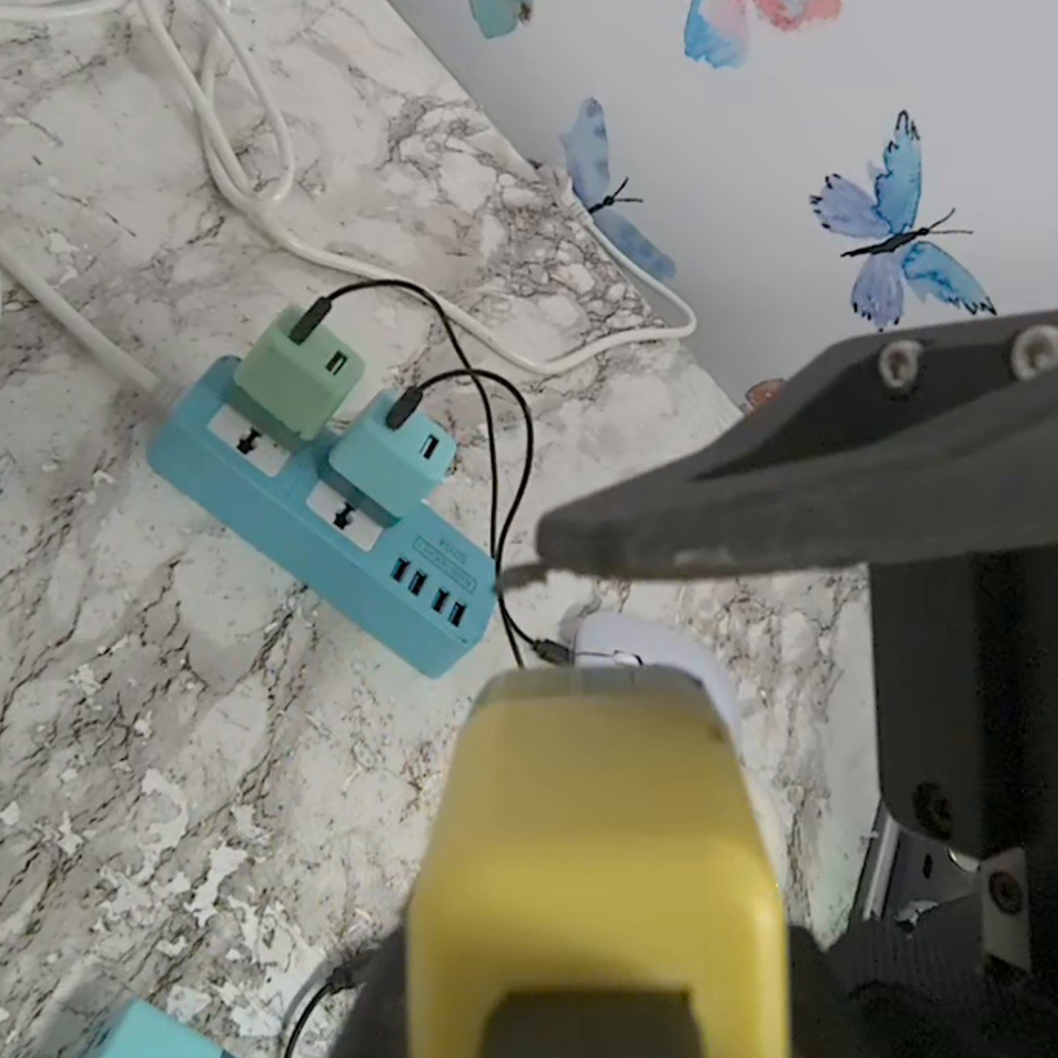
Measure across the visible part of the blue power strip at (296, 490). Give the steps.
True size ≈ 15.9 cm
Endpoints: (179, 402), (484, 633)
Apparent size = √((484 − 179)² + (633 − 402)²) = 383 px
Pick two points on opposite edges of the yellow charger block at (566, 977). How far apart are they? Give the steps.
True size ≈ 2.6 cm
Endpoints: (407, 979), (787, 976)
Apparent size = √((787 − 407)² + (979 − 976)²) = 380 px
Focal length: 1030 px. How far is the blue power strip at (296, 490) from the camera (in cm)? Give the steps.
Depth = focal length × true size / apparent size = 1030 × 15.9 / 383 = 42.8 cm
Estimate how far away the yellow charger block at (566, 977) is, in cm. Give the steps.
Depth = focal length × true size / apparent size = 1030 × 2.6 / 380 = 7.0 cm
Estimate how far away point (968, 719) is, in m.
0.14
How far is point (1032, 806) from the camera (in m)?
0.13
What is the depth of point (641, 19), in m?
0.75
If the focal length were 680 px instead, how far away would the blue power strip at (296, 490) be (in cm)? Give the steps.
Depth = focal length × true size / apparent size = 680 × 15.9 / 383 = 28.2 cm
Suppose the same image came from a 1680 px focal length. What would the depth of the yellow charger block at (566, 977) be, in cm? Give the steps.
Depth = focal length × true size / apparent size = 1680 × 2.6 / 380 = 11.5 cm
